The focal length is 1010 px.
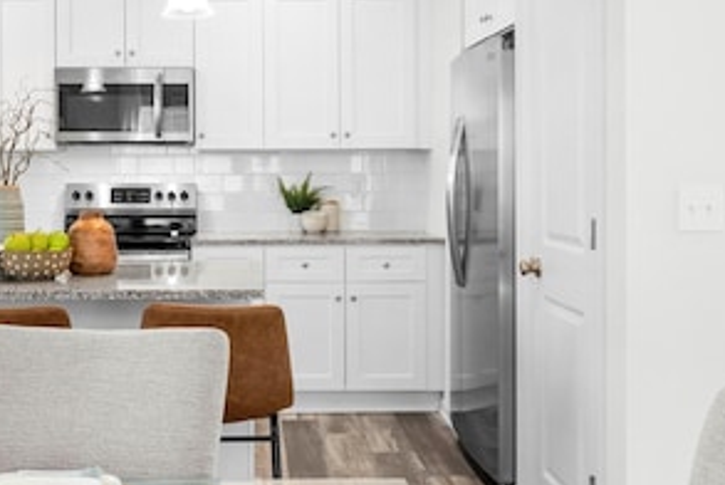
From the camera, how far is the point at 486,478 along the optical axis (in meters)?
4.17

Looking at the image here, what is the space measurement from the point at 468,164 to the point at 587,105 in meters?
1.29

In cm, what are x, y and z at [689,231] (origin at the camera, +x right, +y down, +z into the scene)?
(80, -3, 262)

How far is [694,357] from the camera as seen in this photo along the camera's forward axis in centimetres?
264

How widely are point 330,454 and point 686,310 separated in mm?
2235

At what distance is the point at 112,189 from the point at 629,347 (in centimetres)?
362

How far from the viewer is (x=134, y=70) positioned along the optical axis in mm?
5249

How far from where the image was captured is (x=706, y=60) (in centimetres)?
260

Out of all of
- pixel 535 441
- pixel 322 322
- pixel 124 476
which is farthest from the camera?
pixel 322 322

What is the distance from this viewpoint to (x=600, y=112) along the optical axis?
2778 mm

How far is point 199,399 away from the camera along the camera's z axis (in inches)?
69.1

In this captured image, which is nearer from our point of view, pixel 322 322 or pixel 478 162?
pixel 478 162

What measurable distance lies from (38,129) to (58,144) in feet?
0.56

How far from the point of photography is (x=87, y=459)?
1.74 m

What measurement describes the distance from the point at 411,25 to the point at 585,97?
2.65 metres

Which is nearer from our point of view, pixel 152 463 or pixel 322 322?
pixel 152 463

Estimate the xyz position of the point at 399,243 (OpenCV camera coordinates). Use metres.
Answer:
(0.18, 0.00, 5.24)

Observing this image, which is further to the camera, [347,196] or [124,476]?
[347,196]

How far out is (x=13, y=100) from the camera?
522cm

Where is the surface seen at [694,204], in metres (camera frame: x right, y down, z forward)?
(0.81, -0.10, 2.62)

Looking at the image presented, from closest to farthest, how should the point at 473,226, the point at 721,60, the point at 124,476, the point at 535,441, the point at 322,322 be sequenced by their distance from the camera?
1. the point at 124,476
2. the point at 721,60
3. the point at 535,441
4. the point at 473,226
5. the point at 322,322

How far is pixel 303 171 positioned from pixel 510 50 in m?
2.24

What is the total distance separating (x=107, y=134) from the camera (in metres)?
5.24
